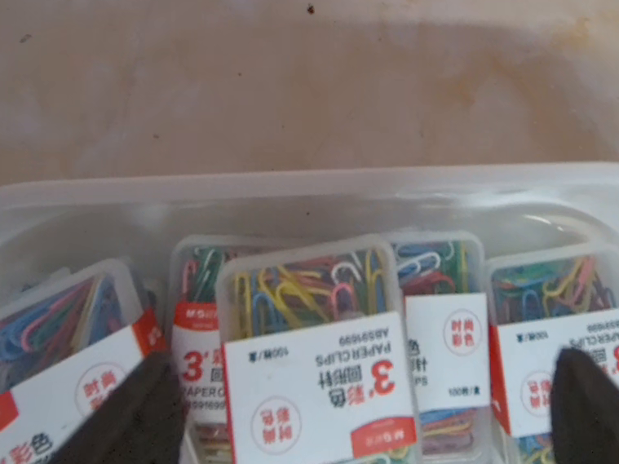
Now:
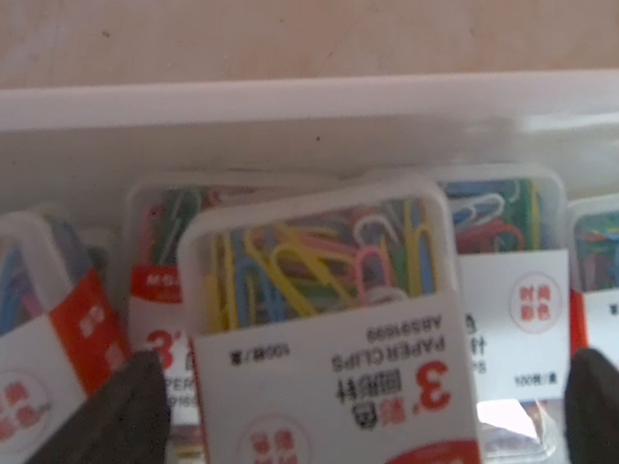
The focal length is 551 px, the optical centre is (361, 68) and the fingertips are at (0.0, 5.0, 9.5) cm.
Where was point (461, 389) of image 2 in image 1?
[402, 380]
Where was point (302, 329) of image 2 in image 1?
[296, 337]
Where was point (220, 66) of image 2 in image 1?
[238, 160]
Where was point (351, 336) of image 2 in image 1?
[328, 342]
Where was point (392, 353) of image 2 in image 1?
[355, 353]
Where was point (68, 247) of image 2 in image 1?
[138, 286]
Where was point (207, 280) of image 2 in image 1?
[233, 307]
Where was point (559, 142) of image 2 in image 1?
[482, 215]
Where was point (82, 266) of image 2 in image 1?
[145, 300]
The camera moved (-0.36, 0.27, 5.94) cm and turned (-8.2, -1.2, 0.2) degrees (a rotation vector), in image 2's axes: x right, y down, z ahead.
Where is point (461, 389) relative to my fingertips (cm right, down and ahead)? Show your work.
Match in image 1: (402, 380)
Lens distortion: small
With the camera's turn undone = (402, 380) rotated by (8.2, 1.2, -0.2) degrees = (411, 283)
Disparity in y = 283 − 389 = -106 px
Pixels from centre = 283 − 68 = 215 px
Depth = (focal length × move down − pixels from centre × move ahead) / disparity = (551 × 0.27 − 215 × 5.94) / (-106) = (148.77 − 1277.1) / (-106) = -1128.33 / (-106) = 10.6 cm
Right of the camera ≈ 1.9 cm
Down from the camera ≈ 5.7 cm
From the fingertips = (right, down, depth) − fingertips = (1.9, 5.7, 10.6) − (0.0, 5.0, 9.5) = (1.9, 0.7, 1.1) cm
Would closing now pinch that exact spot? maybe
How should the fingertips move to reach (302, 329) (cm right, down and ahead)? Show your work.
Match in image 1: (296, 337)
Lens distortion: small, but non-square pixels can throw off triangulation
Depth by eye ≈ 9.9 cm
Right of the camera ≈ -1.1 cm
Down from the camera ≈ 4.4 cm
From the fingertips = (right, down, depth) − fingertips = (-1.1, 4.4, 9.9) − (0.0, 5.0, 9.5) = (-1.1, -0.6, 0.4) cm
Would closing now pinch that exact spot? maybe
